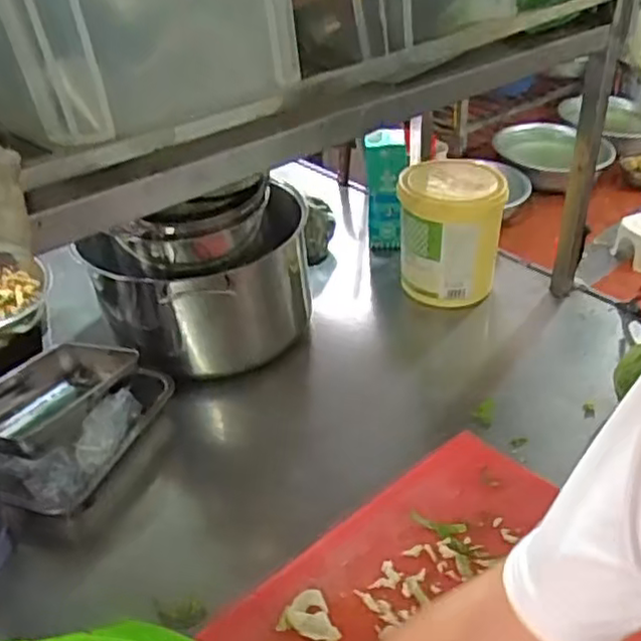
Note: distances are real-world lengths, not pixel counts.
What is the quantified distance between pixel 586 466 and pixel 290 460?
2.393ft

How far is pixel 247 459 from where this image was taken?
40.20 inches

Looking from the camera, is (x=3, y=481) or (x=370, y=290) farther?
(x=370, y=290)

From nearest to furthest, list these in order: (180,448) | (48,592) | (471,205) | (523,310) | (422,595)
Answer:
(422,595) < (48,592) < (180,448) < (471,205) < (523,310)

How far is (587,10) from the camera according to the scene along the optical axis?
101.6cm

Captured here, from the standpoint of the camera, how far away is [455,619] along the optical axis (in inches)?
13.35

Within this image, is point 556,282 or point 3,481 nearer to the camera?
point 3,481

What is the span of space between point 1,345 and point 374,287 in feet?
2.05

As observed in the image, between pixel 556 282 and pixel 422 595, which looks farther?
pixel 556 282

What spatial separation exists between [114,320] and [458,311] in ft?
1.92

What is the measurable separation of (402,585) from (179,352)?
1.806 ft

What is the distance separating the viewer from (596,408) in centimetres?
99.7

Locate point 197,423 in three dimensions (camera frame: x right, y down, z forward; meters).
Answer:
(-0.183, 0.162, 1.082)

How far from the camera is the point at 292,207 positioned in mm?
1114

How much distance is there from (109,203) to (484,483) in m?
0.53

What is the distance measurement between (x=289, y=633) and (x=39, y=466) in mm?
421

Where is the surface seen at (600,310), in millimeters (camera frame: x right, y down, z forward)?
(520, -19, 1239)

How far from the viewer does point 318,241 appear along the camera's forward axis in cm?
144.1

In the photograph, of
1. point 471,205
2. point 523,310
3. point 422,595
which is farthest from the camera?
point 523,310

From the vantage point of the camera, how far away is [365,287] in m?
1.35

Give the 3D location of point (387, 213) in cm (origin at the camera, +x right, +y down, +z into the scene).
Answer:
(14.3, -20.8, 143.8)

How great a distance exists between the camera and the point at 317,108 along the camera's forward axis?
72.3 cm

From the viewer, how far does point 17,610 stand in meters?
0.90
